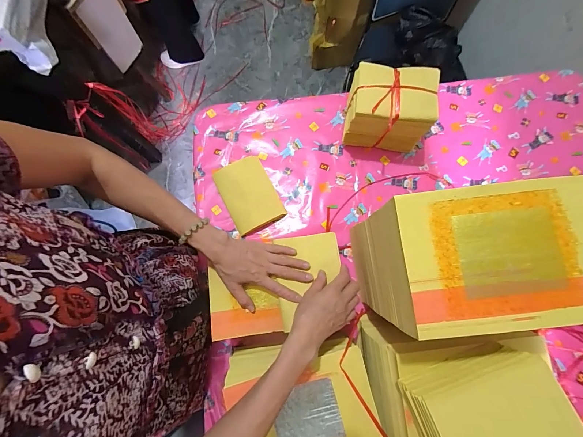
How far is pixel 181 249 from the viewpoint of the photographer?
558mm

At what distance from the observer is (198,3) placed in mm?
1622

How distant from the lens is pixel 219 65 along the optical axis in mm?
1549

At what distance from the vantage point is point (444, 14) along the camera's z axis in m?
1.01

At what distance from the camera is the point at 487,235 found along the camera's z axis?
0.31 m

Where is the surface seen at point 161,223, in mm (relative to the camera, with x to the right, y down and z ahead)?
(-195, 8, 417)

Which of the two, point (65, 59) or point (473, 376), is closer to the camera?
point (473, 376)

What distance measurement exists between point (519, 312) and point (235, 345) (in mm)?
493

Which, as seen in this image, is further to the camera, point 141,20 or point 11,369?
point 141,20

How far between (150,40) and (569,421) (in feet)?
6.31

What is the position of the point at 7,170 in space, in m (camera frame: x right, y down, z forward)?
(-0.260, -0.044, 0.255)

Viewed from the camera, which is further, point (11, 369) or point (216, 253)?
point (216, 253)

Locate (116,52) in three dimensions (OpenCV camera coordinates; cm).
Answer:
(-68.9, -65.6, 109.9)

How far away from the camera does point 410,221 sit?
32.0cm

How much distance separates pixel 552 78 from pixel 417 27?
1.595 feet

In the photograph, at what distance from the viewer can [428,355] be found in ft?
1.35

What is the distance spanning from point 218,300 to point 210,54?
1.52 metres

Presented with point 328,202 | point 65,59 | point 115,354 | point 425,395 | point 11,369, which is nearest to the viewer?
point 11,369

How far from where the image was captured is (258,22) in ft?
5.23

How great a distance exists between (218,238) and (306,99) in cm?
44.2

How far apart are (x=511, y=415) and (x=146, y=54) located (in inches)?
74.35

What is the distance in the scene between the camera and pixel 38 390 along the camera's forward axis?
19.1cm

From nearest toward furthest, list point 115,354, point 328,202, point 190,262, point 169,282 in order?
point 115,354
point 169,282
point 190,262
point 328,202
